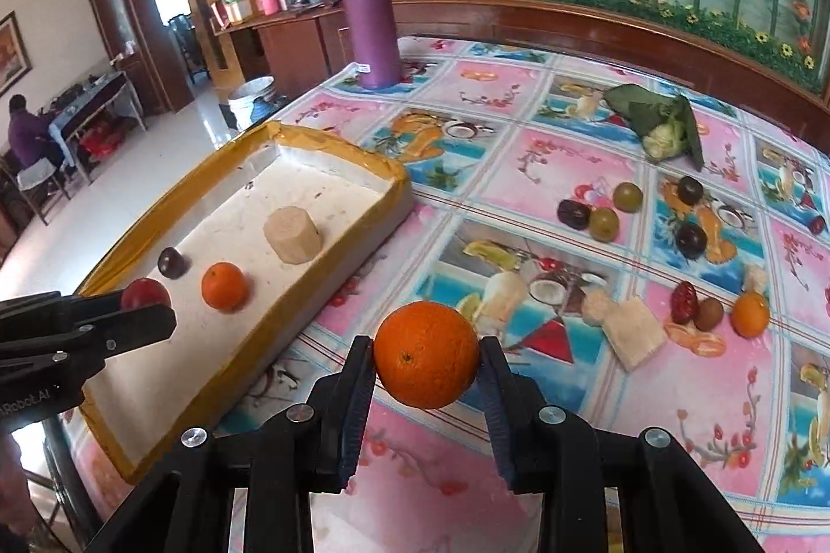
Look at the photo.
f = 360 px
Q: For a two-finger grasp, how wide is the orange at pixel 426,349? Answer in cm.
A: Something like 3.2 centimeters.
